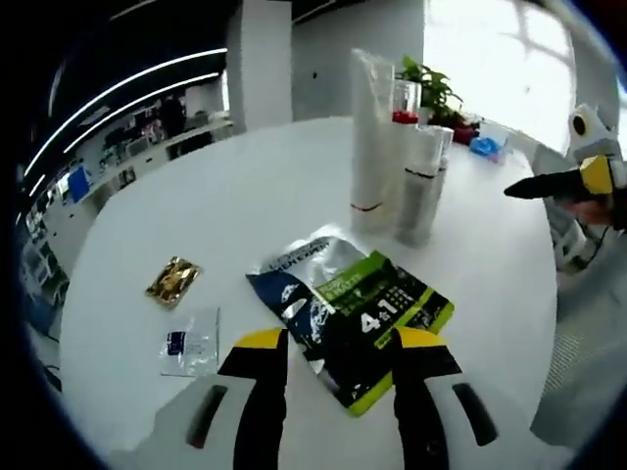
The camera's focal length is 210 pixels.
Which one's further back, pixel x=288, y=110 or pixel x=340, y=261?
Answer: Pixel x=288, y=110.
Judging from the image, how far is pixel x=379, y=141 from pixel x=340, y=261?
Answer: 11.6 centimetres.
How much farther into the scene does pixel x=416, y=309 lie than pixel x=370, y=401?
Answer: 5.0 centimetres.
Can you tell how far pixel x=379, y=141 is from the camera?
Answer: 16.3 centimetres.
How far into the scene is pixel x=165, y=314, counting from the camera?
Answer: 14.3 centimetres.
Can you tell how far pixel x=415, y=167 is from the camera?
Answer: 15.7 centimetres.
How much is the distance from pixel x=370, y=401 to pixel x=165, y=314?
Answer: 19.6 centimetres.
